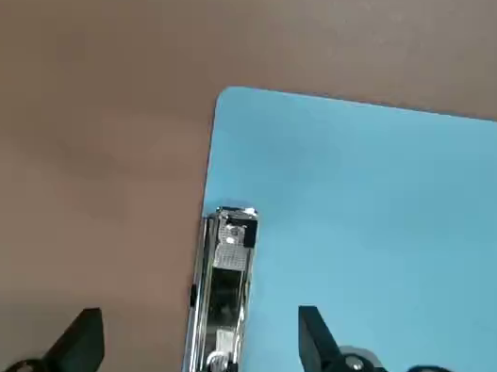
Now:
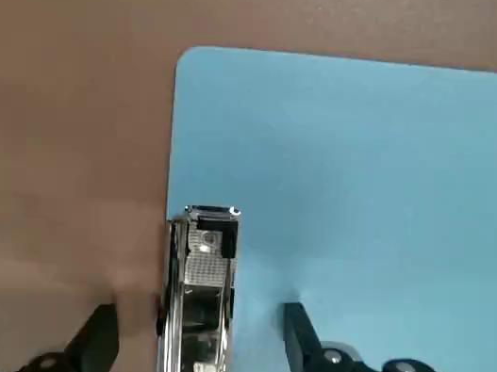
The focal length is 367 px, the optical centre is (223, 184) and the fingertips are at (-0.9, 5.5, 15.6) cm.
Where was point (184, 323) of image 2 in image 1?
[211, 298]
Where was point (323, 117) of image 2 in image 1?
[335, 145]
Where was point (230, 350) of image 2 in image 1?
[246, 322]
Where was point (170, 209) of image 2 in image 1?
[205, 210]
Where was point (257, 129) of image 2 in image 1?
[279, 153]
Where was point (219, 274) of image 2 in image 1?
[240, 260]
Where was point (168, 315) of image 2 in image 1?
[199, 291]
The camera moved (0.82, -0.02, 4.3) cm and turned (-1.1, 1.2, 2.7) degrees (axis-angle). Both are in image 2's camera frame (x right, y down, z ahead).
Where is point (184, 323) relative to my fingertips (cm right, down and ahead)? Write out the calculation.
Match in image 1: (211, 298)
Lens distortion: small
Without the rotation = (211, 298) rotated by (1.1, -1.2, -2.7) degrees = (209, 291)
Shift in y = 291 - 323 = -32 px
Pixels from centre = 291 - 184 = 107 px
Depth = (focal length × move down - pixels from centre × move ahead) / shift = (367 × (-0.02) - 107 × 4.3) / (-32) = (-7.34 - 460.1) / (-32) = -467.44 / (-32) = 14.6 cm
Right of the camera = (x - centre x) × depth / focal length = (184 - 223) × 14.6 / 367 = -1.6 cm
Down from the camera = (y - centre y) × depth / focal length = (323 - 184) × 14.6 / 367 = 5.5 cm
From the fingertips = (right, down, depth) - fingertips = (-1.6, 5.5, 14.6) - (-0.9, 5.5, 15.6) = (-0.7, 0.0, -1.0) cm
Between the fingers? yes
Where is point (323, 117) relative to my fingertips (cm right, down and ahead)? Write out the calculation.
Match in image 1: (335, 145)
Lens distortion: small, but there's too little parallax to triangulate reliably
Depth ≈ 14.2 cm
Right of the camera = (x - centre x) × depth / focal length = (323 - 223) × 14.2 / 367 = 3.9 cm
Down from the camera = (y - centre y) × depth / focal length = (117 - 184) × 14.2 / 367 = -2.6 cm
From the fingertips = (right, down, depth) - fingertips = (3.9, -2.6, 14.2) - (-0.9, 5.5, 15.6) = (4.8, -8.1, -1.4) cm
Between the fingers? no
